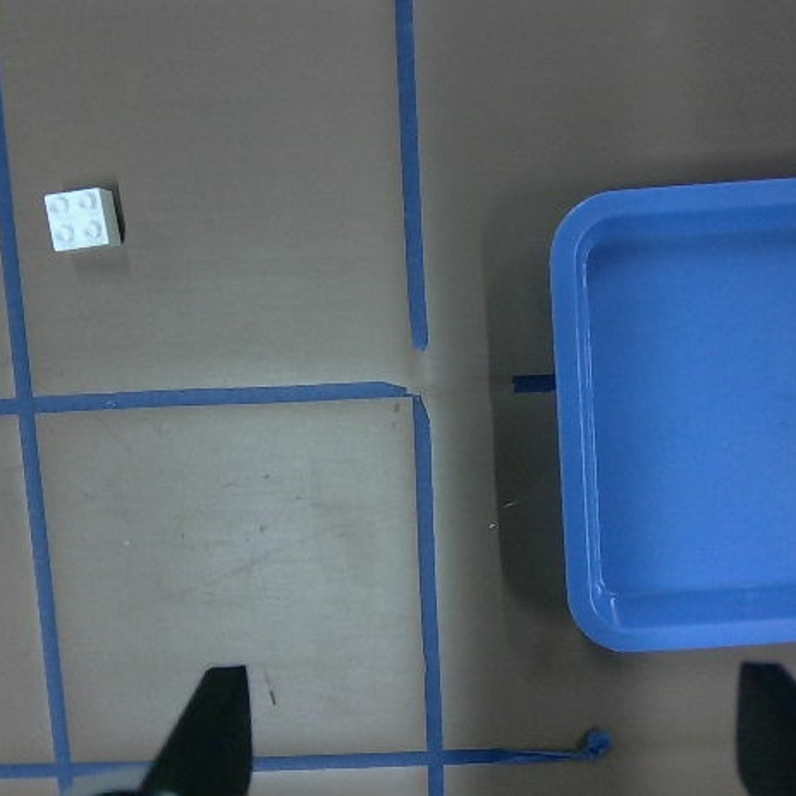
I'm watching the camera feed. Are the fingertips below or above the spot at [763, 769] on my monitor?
Above

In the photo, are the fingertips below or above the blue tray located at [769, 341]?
Below

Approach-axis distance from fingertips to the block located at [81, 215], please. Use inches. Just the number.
12.4

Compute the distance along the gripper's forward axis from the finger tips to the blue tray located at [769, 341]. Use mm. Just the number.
323

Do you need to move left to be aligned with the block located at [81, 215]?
Yes

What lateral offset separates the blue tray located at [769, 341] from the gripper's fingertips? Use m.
right: 0.183

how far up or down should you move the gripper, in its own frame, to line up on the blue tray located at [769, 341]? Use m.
up: 0.048

